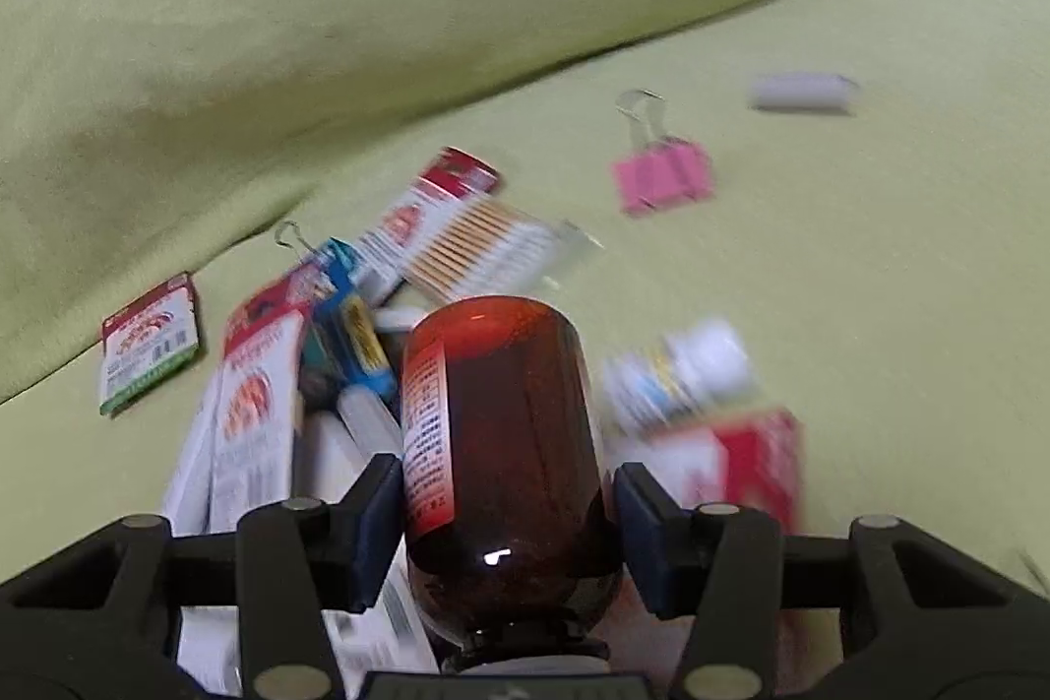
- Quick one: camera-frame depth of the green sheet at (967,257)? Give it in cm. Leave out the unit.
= 22.7
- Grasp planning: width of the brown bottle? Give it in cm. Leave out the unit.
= 3.4
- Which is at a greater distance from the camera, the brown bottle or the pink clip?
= pink clip
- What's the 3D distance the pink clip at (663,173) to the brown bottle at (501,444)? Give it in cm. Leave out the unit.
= 21.6
